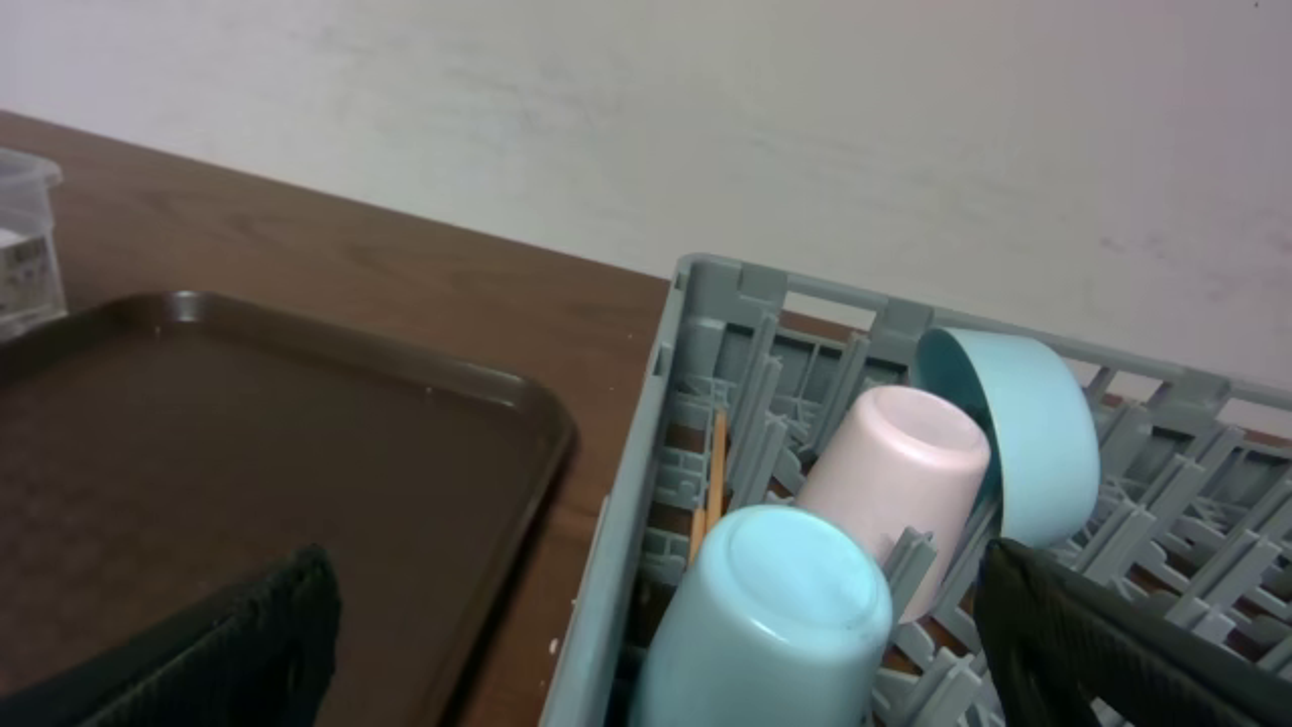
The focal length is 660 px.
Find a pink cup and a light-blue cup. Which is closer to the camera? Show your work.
Pink cup: at (895, 477), depth: about 25.7 cm
Light-blue cup: at (770, 643), depth: about 16.9 cm
Comparison: 16.9 < 25.7
Closer to the camera: light-blue cup
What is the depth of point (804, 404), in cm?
44.4
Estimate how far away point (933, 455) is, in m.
0.252
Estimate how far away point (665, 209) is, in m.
0.590
